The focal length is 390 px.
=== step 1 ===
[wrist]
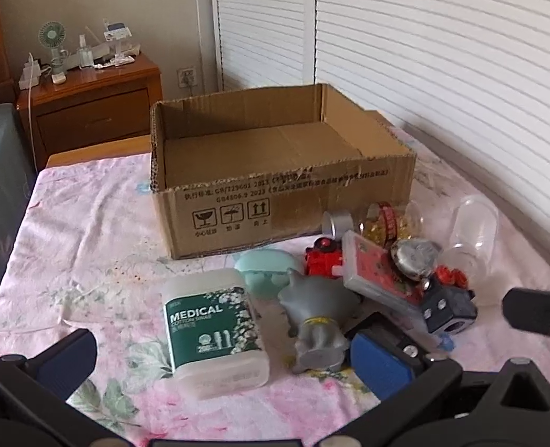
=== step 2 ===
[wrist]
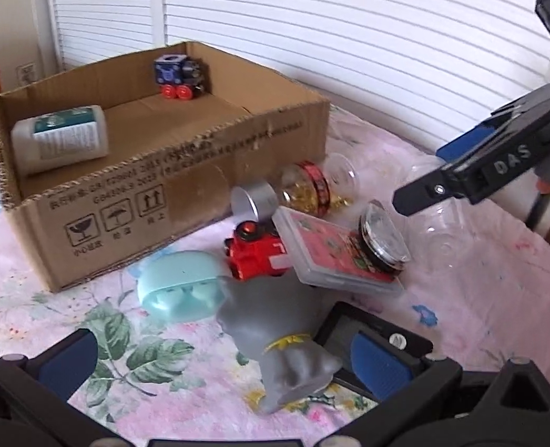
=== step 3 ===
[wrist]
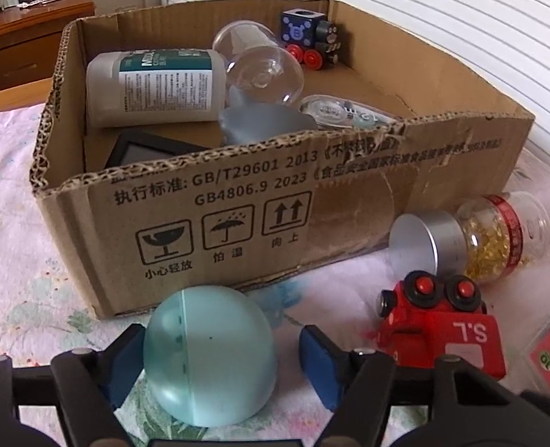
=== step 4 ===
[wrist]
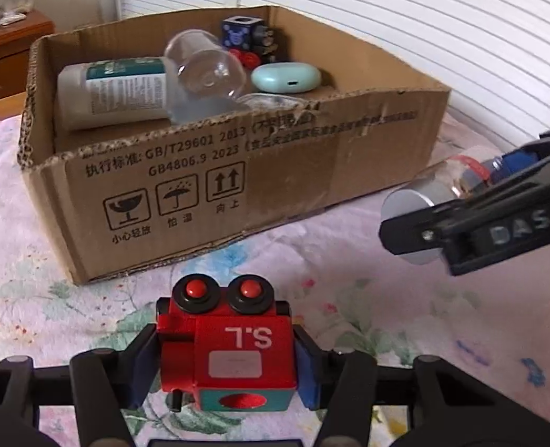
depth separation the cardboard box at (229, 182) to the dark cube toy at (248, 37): 0.168 metres.
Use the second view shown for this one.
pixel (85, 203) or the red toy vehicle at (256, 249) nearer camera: Pixel (85, 203).
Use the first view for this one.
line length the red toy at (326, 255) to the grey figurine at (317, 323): 0.085 metres.
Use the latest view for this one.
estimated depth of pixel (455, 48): 0.461 metres.
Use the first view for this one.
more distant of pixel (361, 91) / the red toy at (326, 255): Pixel (361, 91).
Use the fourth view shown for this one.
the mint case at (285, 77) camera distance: 0.315 metres.
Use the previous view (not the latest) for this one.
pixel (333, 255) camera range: 0.190 metres.
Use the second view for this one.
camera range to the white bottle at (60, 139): 0.289 metres.
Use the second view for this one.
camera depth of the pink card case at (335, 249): 0.240 metres.
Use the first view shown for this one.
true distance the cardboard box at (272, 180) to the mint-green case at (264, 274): 0.080 metres.
